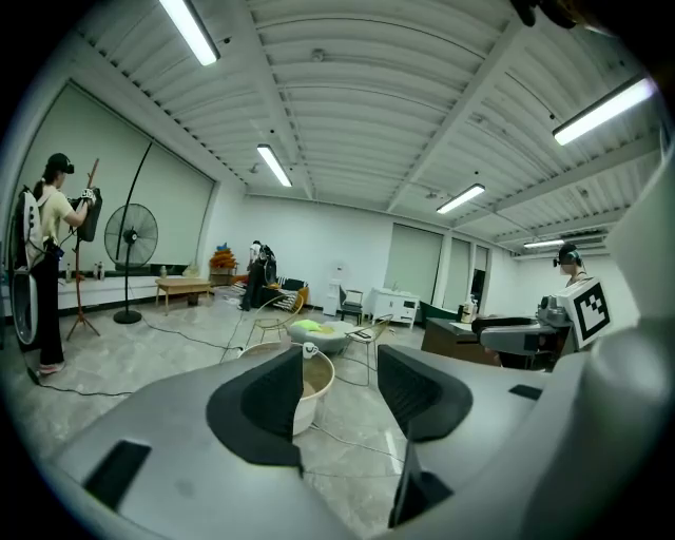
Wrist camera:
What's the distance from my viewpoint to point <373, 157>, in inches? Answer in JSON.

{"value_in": 82.0}

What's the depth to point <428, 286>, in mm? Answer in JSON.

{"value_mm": 3865}

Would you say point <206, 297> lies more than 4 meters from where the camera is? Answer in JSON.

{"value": false}

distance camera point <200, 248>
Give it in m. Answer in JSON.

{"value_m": 2.719}

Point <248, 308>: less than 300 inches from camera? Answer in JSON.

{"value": true}

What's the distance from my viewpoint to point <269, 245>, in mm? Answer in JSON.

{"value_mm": 3750}

